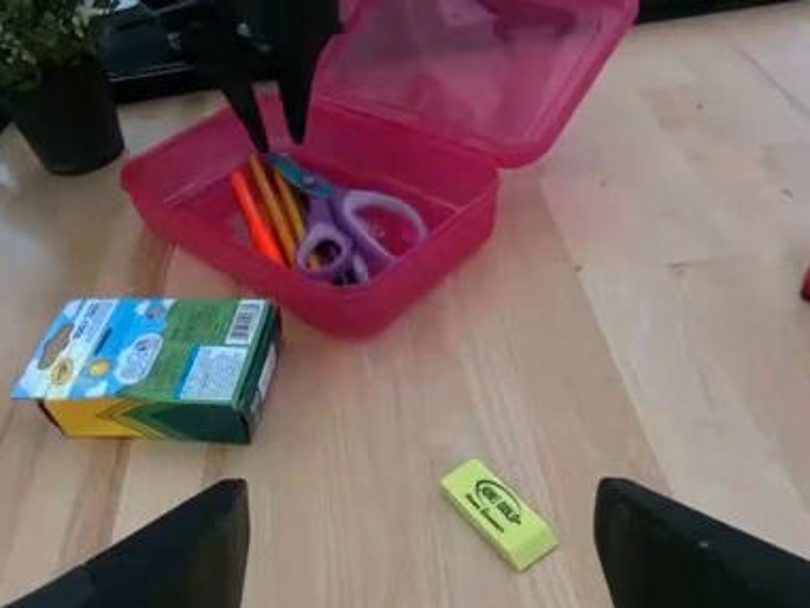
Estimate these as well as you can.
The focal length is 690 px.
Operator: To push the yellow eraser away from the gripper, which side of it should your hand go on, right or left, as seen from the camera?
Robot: left
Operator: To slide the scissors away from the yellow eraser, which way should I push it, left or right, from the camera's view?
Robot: left
